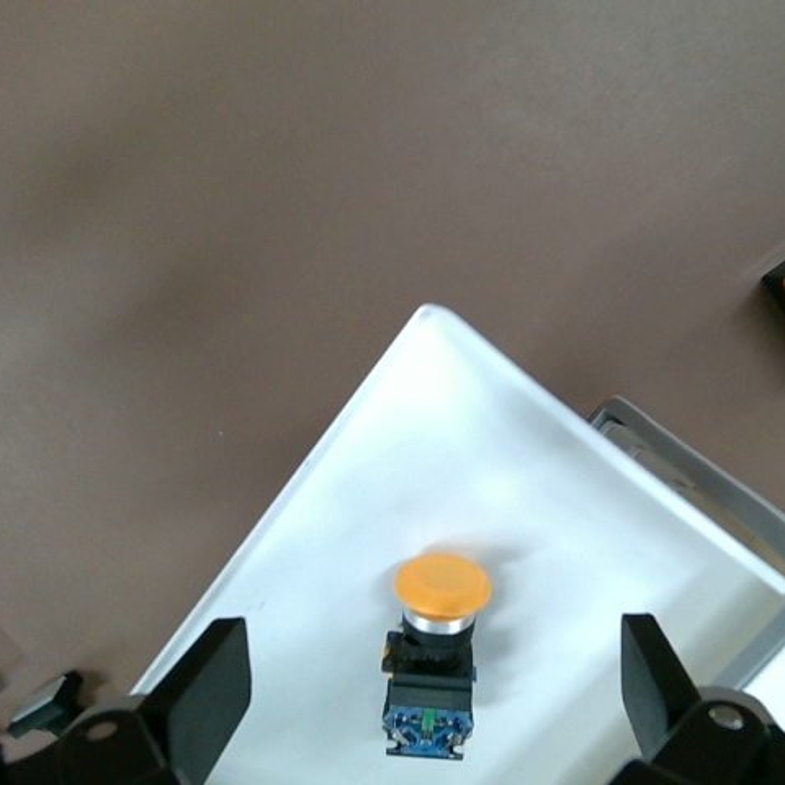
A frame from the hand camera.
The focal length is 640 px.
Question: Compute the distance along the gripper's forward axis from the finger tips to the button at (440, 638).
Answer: Around 0.071 m

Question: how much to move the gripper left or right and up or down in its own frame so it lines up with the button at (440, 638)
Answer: 0.002 m left and 0.041 m down

